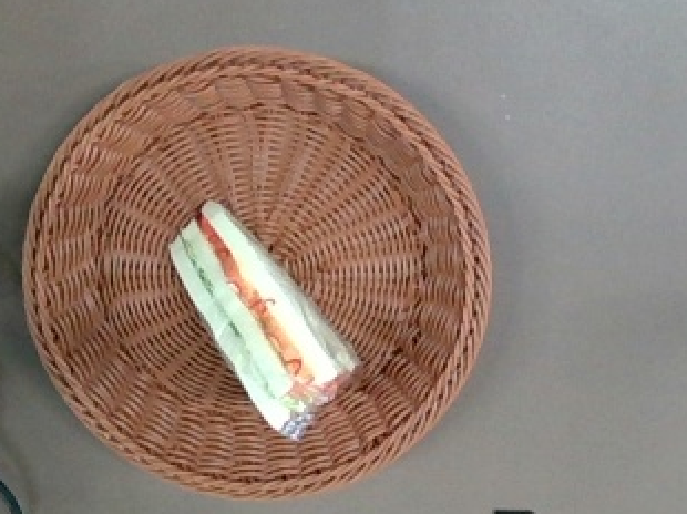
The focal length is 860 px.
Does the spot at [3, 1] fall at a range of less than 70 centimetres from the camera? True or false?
True

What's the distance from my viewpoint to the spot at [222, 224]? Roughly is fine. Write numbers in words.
Fifty-three centimetres

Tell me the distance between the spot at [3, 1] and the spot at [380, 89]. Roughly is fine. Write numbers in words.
Twenty-five centimetres

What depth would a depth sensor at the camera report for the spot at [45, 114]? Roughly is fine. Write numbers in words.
Fifty-six centimetres

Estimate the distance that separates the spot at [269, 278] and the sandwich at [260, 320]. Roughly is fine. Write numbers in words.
Three centimetres

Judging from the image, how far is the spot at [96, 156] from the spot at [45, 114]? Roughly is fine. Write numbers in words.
Seven centimetres

